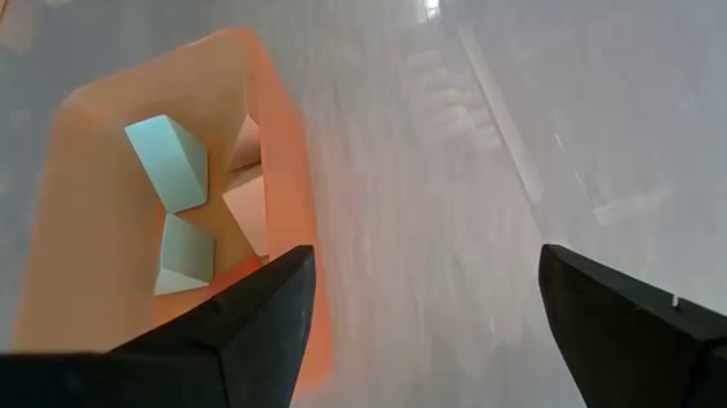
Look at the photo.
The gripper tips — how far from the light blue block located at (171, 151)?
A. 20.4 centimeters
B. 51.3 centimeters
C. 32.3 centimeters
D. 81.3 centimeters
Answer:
A
